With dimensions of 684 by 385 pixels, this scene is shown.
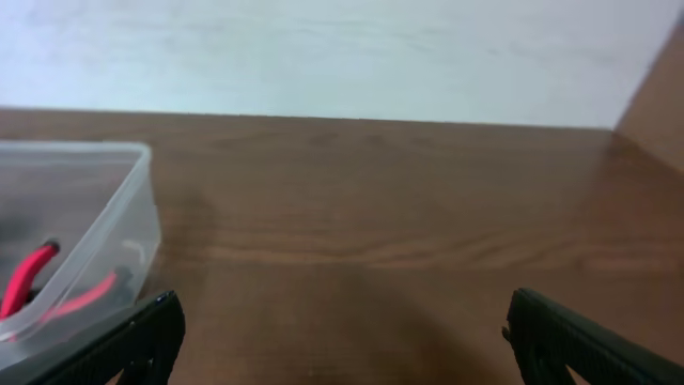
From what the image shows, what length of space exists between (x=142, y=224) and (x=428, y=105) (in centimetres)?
47.0

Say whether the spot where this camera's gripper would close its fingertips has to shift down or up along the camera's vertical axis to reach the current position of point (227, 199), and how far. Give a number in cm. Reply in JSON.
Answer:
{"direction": "up", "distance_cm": 2.5}

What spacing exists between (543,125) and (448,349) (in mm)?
514

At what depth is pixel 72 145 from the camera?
28.9 centimetres

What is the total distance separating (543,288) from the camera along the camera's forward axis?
1.042 feet

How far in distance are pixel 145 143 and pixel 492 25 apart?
1.780ft

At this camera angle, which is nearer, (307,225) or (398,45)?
(307,225)

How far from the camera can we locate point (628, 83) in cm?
57.9

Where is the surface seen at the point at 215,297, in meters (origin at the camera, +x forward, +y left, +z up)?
(0.290, 0.104, -0.090)

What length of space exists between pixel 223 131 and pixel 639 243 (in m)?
0.557

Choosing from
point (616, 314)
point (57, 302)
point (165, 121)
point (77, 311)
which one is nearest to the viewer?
point (57, 302)

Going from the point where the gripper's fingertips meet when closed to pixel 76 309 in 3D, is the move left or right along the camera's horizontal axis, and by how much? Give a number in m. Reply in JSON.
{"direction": "left", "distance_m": 0.151}

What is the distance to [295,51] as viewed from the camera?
53.4cm

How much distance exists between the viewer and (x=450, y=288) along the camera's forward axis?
31.2 cm

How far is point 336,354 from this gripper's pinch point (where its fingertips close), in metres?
0.182

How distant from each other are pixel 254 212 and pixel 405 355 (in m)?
0.216

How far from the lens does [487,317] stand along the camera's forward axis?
0.946 ft

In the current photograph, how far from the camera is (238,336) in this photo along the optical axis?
263mm

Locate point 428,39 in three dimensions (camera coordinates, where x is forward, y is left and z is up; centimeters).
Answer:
(52.9, -13.7, 23.3)

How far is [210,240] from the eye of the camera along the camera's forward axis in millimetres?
346

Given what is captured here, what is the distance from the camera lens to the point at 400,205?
0.410 m

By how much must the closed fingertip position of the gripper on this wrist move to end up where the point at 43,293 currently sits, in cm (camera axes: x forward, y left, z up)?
(7.6, 14.7, -1.6)

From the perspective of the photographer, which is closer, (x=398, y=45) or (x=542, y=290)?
(x=542, y=290)

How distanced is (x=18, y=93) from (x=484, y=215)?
2.418 feet

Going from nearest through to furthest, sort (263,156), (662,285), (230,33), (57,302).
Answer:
1. (57,302)
2. (662,285)
3. (263,156)
4. (230,33)

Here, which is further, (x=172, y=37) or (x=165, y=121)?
(x=165, y=121)

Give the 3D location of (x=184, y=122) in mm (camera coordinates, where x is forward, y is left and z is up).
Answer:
(560, 250, 111)
